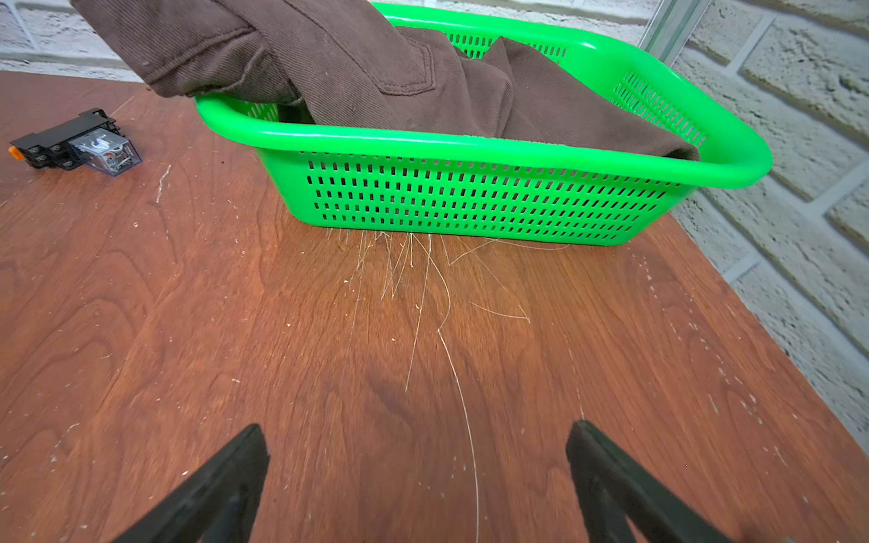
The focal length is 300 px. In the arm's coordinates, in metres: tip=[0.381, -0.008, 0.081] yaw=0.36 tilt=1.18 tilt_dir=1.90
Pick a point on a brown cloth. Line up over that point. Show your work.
Brown cloth: at (324, 53)
Going straight down, the gripper lands at: (404, 479)
Offset right in the picture ≈ -0.059 m
Offset up in the picture ≈ 0.195 m
Picture right, in the arm's axes = (cos(yaw), sin(yaw)) = (cos(0.36), sin(0.36)) = (0.936, 0.352)
Picture up, in the arm's axes = (-sin(yaw), cos(yaw)) = (-0.352, 0.936)
Move = offset right × picture right + offset up × picture up = -0.059 × (0.936, 0.352) + 0.195 × (-0.352, 0.936) = (-0.124, 0.162) m
New position = tip + move = (0.381, -0.008) + (-0.124, 0.162) = (0.257, 0.154) m
Distance to move = √((-0.124)² + 0.162²) = 0.204 m
Lined up before the move (within 0.02 m)? 0.204 ≥ 0.02, so no
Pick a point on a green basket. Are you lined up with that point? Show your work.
Green basket: at (354, 178)
Going straight down, the gripper lands at: (404, 479)
Offset right in the picture ≈ -0.039 m
Offset up in the picture ≈ 0.148 m
Picture right, in the arm's axes = (cos(yaw), sin(yaw)) = (cos(0.36), sin(0.36)) = (0.936, 0.352)
Picture up, in the arm's axes = (-sin(yaw), cos(yaw)) = (-0.352, 0.936)
Move = offset right × picture right + offset up × picture up = -0.039 × (0.936, 0.352) + 0.148 × (-0.352, 0.936) = (-0.089, 0.125) m
New position = tip + move = (0.381, -0.008) + (-0.089, 0.125) = (0.292, 0.117) m
Distance to move = √((-0.089)² + 0.125²) = 0.153 m
Lined up (within 0.02 m)? 0.153 ≥ 0.02, so no
